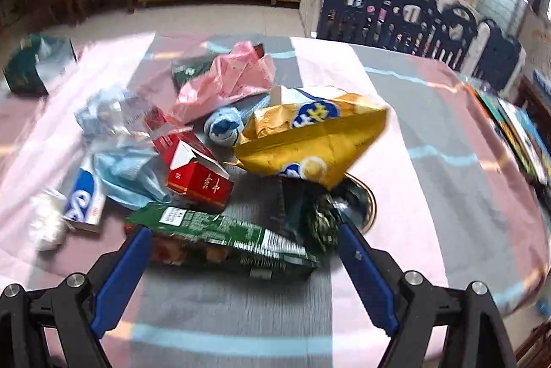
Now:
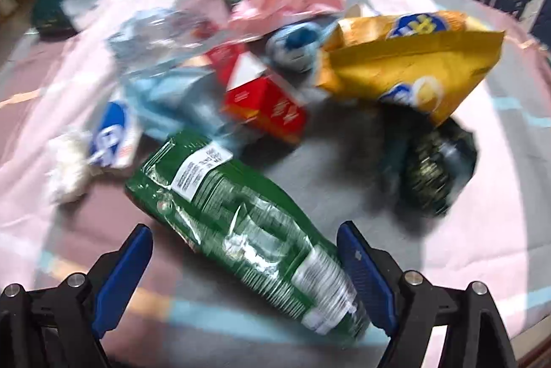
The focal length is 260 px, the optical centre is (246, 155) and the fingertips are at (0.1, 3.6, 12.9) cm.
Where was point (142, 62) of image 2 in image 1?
[105, 140]
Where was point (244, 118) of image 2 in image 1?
[181, 191]
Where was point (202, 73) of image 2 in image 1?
[152, 155]
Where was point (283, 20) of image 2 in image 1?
[218, 103]
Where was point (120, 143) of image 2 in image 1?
[89, 205]
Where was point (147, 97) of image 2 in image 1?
[111, 171]
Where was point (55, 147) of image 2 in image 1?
[37, 203]
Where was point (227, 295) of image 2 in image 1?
[178, 320]
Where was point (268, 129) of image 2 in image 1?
[199, 199]
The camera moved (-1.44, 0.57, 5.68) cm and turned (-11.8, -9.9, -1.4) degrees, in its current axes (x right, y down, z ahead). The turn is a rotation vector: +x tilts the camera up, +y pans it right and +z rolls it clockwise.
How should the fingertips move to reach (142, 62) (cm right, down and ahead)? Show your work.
Same point in image 1: (105, 140)
Lens distortion: too large to triangulate
Estimated depth ≈ 16.4 cm
Right of the camera ≈ -7.4 cm
Down from the camera ≈ -6.6 cm
From the fingertips = (right, down, depth) - fingertips = (-7.4, -6.6, 16.4) - (0.1, 3.6, 12.9) = (-7.5, -10.2, 3.5) cm
Between the fingers? no
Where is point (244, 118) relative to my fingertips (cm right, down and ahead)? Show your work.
Same point in image 1: (181, 191)
Lens distortion: small
Corrected for the turn = (181, 191) rotated by (11.8, 9.9, 1.4) degrees = (227, 136)
Parallax in y = 136 - 118 = 18 px
Pixels from centre = 136 - 155 = -19 px
Depth = (focal length · move down - pixels from centre · move ahead) / parallax = (260 · 0.57 - (-19) · 5.68) / 18 = (148.2 - (-107.92)) / 18 = 256.12 / 18 = 14.2 cm
Right of the camera = (x - centre x) · depth / focal length = (244 - 246) · 14.2 / 260 = -0.1 cm
Down from the camera = (y - centre y) · depth / focal length = (118 - 155) · 14.2 / 260 = -2.0 cm
From the fingertips = (right, down, depth) - fingertips = (-0.1, -2.0, 14.2) - (0.1, 3.6, 12.9) = (-0.2, -5.6, 1.3) cm
Between the fingers? no
